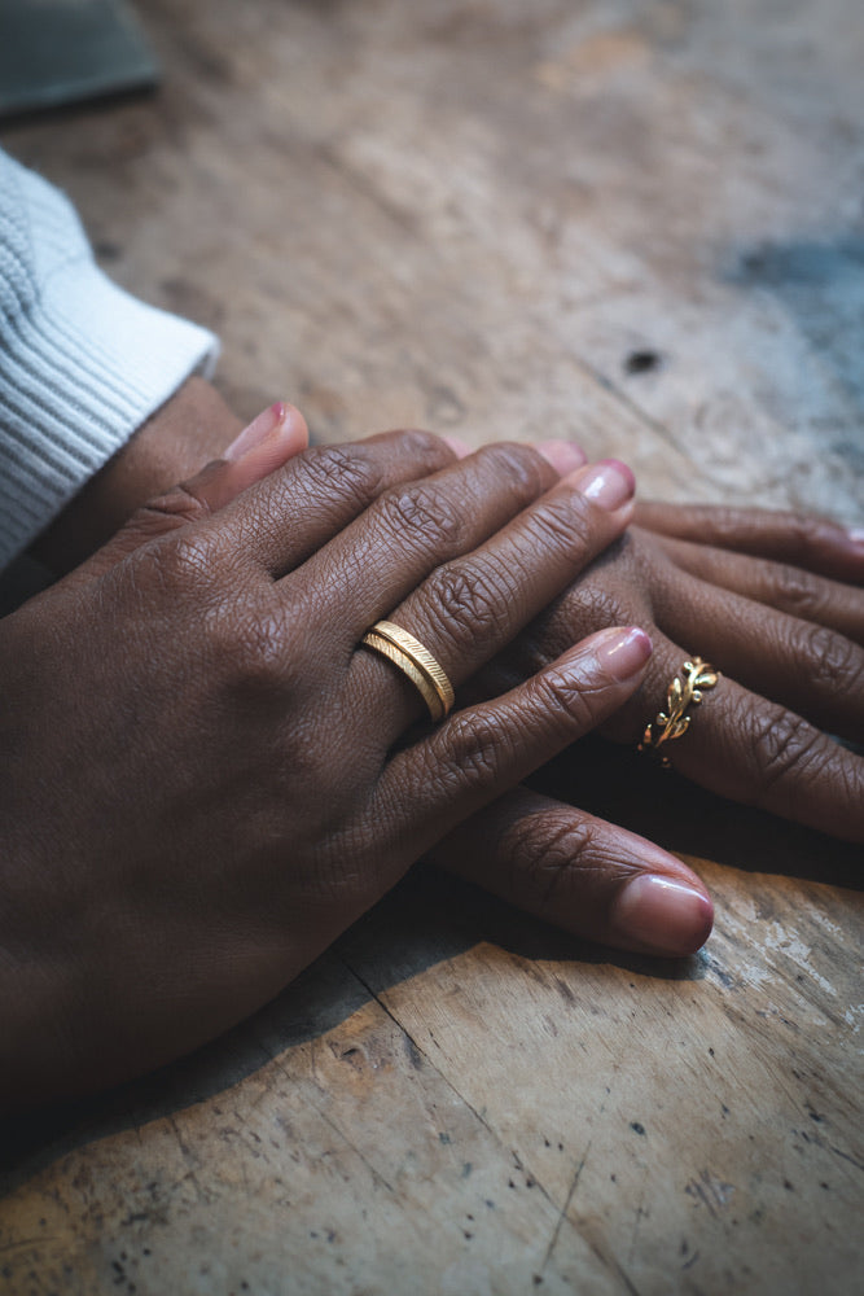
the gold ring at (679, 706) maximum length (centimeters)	1.9
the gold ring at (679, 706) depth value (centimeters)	20.6
